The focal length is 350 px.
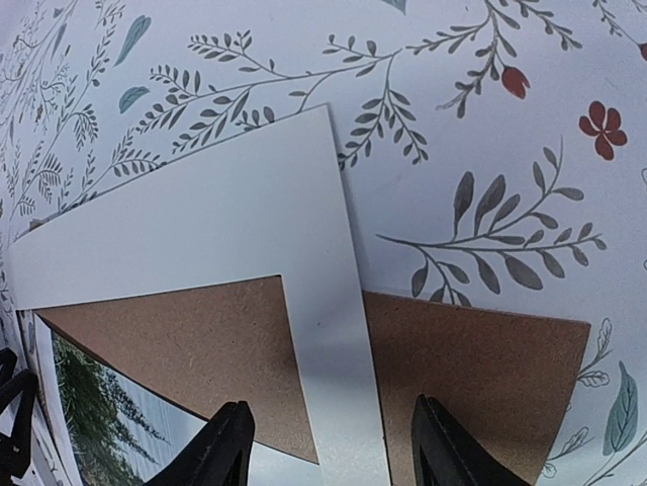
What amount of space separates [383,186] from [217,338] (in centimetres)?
8.0

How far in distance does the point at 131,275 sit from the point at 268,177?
8.0cm

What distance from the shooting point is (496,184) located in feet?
0.290

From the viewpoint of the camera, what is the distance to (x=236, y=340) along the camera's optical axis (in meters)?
0.118

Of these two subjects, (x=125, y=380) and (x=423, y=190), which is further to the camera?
(x=125, y=380)

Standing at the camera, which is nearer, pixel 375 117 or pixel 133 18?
pixel 375 117

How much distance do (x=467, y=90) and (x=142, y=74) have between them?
0.469 ft

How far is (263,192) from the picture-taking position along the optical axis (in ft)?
0.373

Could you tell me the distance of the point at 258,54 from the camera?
0.373 ft

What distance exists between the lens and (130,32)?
0.465 ft

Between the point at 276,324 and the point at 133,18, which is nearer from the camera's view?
the point at 276,324

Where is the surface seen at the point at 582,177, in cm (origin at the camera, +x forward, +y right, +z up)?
(7.9, 7.4, 1.8)

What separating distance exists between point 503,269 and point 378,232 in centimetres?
3.8

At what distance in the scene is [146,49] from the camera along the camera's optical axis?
0.136 meters

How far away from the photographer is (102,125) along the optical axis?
5.80 inches

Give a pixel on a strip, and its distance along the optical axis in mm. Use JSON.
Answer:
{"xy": [339, 344], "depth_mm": 106}

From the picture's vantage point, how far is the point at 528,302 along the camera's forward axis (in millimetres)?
86

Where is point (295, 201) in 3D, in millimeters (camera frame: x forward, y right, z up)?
(110, -10, 13)
